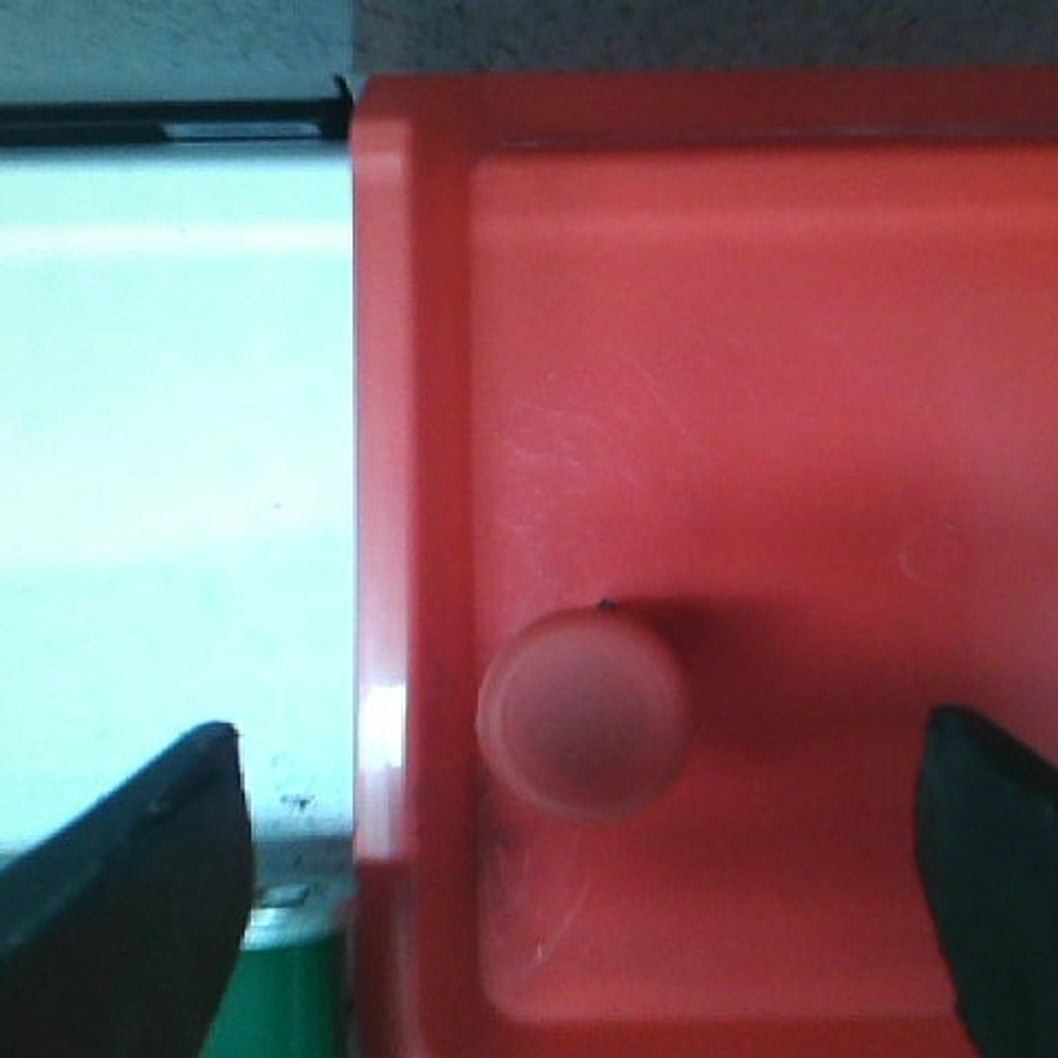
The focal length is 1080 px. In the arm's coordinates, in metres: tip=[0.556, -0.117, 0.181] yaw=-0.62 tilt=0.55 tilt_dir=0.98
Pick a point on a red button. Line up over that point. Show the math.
Red button: at (583, 710)
Where the gripper would land: (613, 769)
Offset right in the picture ≈ -0.005 m
Offset up in the picture ≈ 0.010 m
Picture right, in the arm's axes = (cos(yaw), sin(yaw)) = (cos(-0.62), sin(-0.62)) = (0.814, -0.581)
Picture up, in the arm's axes = (-sin(yaw), cos(yaw)) = (0.581, 0.814)
Move = offset right × picture right + offset up × picture up = -0.005 × (0.814, -0.581) + 0.010 × (0.581, 0.814) = (0.002, 0.011) m
New position = tip + move = (0.556, -0.117) + (0.002, 0.011) = (0.558, -0.106) m
Distance to move = √(0.002² + 0.011²) = 0.011 m
Already lined up (within 0.02 m)? 0.011 < 0.02, so yes
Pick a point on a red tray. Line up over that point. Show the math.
Red tray: at (873, 331)
Where the gripper would land: (613, 769)
Offset right in the picture ≈ 0.068 m
Offset up in the picture ≈ 0.103 m
Picture right, in the arm's axes = (cos(yaw), sin(yaw)) = (cos(-0.62), sin(-0.62)) = (0.814, -0.581)
Picture up, in the arm's axes = (-sin(yaw), cos(yaw)) = (0.581, 0.814)
Move = offset right × picture right + offset up × picture up = 0.068 × (0.814, -0.581) + 0.103 × (0.581, 0.814) = (0.115, 0.044) m
New position = tip + move = (0.556, -0.117) + (0.115, 0.044) = (0.671, -0.073) m
Distance to move = √(0.115² + 0.044²) = 0.123 m
Already lined up (within 0.02 m)? 0.123 ≥ 0.02, so no
